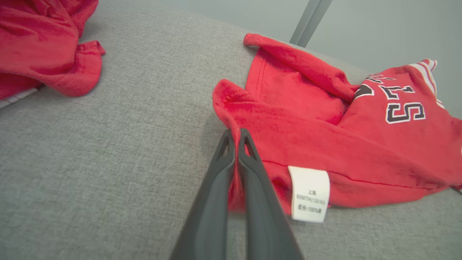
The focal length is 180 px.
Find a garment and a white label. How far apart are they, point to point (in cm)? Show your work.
Garment: pixel (373, 132), depth: about 16.1 cm
White label: pixel (310, 179), depth: about 11.1 cm
Gap in the image plane: about 8.7 cm
Depth gap = 16.1 - 11.1 = 5.0 cm
Straight-line distance = sqrt(gap in the image plane^2 + depth gap^2) = sqrt(8.7^2 + 5.0^2) = 10.0 cm
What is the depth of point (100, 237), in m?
0.09
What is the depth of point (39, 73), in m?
0.11
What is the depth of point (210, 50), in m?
0.22
